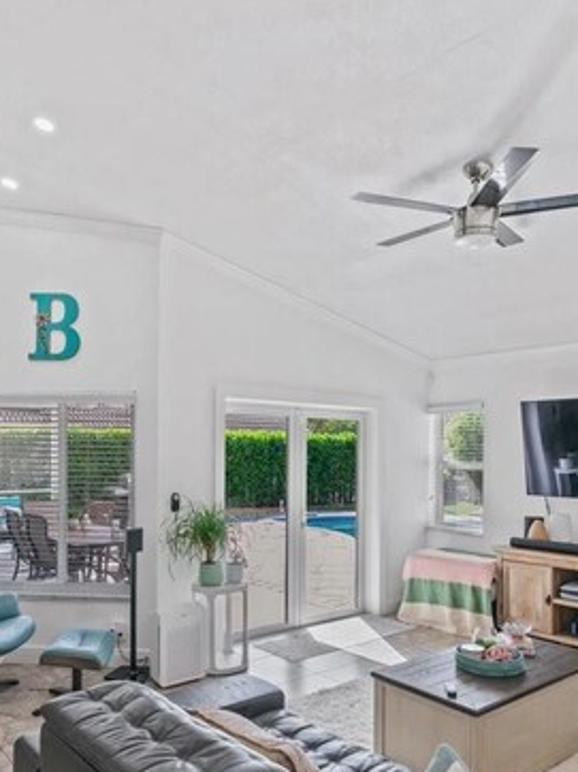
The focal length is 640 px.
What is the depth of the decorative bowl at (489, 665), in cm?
319.3
